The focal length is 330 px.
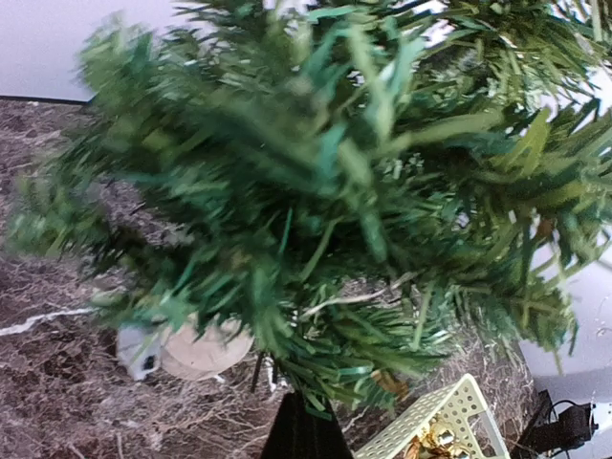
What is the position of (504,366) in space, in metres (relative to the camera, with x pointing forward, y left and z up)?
(0.567, -0.444, -0.292)

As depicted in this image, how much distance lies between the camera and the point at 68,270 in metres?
0.263

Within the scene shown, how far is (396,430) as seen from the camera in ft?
1.023

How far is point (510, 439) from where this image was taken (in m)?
0.452

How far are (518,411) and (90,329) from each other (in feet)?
2.523

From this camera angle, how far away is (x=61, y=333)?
22.9 centimetres

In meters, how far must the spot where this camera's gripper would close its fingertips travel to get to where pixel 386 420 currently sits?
0.340

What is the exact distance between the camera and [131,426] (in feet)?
0.723

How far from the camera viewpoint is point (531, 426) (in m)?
0.507

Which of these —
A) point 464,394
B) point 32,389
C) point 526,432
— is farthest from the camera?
point 526,432

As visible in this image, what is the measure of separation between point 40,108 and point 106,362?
347mm

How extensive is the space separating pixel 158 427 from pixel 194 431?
3.3 centimetres

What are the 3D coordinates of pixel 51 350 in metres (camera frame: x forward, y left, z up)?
(0.215, 0.214, -0.104)

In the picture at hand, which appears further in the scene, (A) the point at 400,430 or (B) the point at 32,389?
(A) the point at 400,430

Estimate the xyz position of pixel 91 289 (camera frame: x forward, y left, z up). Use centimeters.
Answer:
(26.8, 19.7, -5.6)

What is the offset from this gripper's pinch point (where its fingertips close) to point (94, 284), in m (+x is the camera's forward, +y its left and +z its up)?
(0.179, 0.198, 0.002)

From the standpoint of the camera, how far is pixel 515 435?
46.8cm

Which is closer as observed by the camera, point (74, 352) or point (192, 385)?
point (74, 352)

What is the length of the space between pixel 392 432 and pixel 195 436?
8.39 inches

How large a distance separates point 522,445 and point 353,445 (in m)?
0.460

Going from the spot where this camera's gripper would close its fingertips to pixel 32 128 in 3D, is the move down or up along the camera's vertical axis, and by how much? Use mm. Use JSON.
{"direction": "up", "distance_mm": 184}

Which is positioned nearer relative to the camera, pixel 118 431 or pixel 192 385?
pixel 118 431

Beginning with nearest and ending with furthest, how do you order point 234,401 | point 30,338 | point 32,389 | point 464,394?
point 32,389 → point 30,338 → point 234,401 → point 464,394

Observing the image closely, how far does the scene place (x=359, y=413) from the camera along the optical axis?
1.129 ft

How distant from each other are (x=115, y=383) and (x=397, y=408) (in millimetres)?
337

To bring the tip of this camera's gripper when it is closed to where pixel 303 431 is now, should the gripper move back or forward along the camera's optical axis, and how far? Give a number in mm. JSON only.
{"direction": "back", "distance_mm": 23}

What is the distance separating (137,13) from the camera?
0.327 m
